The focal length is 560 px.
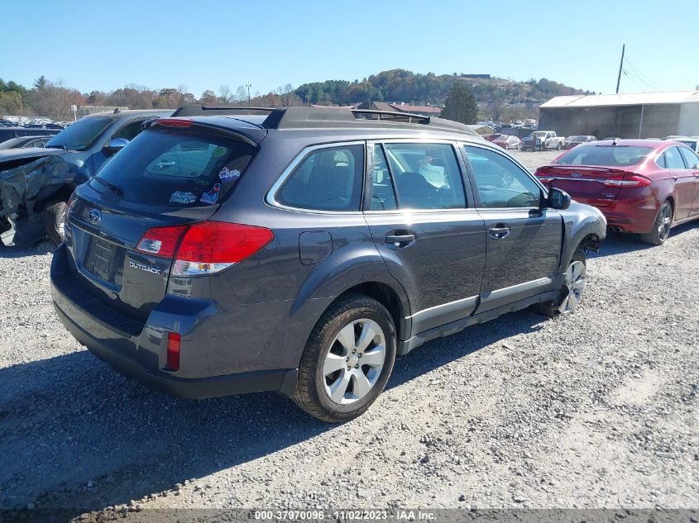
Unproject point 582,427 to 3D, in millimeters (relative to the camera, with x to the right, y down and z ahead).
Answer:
(1513, 1078, 3613)

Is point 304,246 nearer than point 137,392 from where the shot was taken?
Yes

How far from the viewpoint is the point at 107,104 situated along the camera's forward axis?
58.2 meters

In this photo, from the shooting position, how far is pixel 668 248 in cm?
888

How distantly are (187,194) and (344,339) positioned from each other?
49.0 inches

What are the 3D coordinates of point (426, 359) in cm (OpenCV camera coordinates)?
(63, 81, 458)

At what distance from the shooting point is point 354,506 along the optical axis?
111 inches

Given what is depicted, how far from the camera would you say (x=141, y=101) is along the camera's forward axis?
51031 millimetres

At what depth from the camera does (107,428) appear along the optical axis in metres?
3.37

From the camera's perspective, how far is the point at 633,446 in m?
3.42

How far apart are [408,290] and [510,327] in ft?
6.88

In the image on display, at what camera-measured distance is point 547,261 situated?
4.97m

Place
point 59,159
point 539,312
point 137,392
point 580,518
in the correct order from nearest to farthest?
point 580,518 → point 137,392 → point 539,312 → point 59,159

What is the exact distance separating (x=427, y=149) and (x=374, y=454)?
2140 millimetres

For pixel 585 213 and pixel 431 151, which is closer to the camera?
pixel 431 151

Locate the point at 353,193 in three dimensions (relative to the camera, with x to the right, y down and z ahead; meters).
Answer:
(0.03, -0.42, 3.44)

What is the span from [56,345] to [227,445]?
2.07 m

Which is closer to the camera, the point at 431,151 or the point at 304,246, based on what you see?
the point at 304,246

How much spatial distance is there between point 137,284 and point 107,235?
0.40 m

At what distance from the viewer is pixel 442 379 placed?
4223 mm

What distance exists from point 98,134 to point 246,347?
608 cm

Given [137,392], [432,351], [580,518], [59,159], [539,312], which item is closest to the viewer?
[580,518]

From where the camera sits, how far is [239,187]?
2945 millimetres
